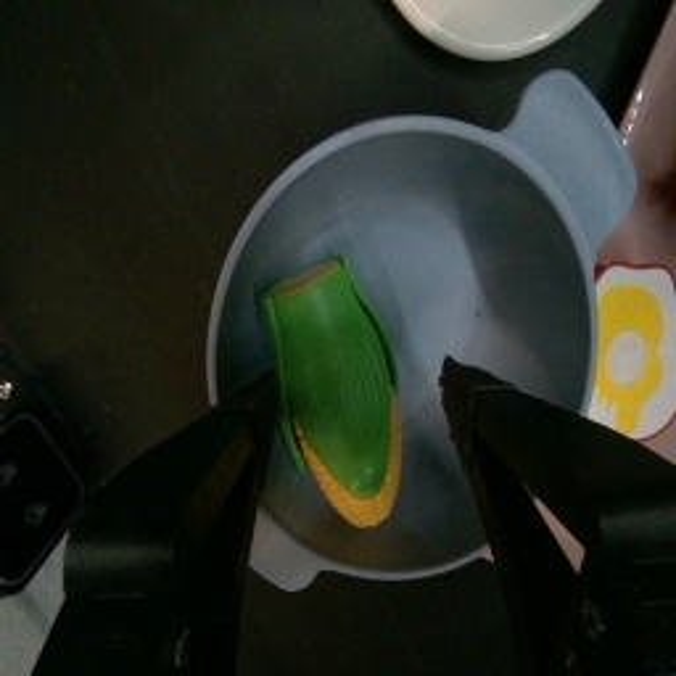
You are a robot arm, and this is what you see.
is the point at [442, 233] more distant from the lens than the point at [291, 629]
no
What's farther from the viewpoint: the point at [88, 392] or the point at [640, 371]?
It's the point at [88, 392].
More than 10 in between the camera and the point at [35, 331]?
no
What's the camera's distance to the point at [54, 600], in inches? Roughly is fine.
I'd say 9 in.
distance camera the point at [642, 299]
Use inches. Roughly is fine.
About 6 in.
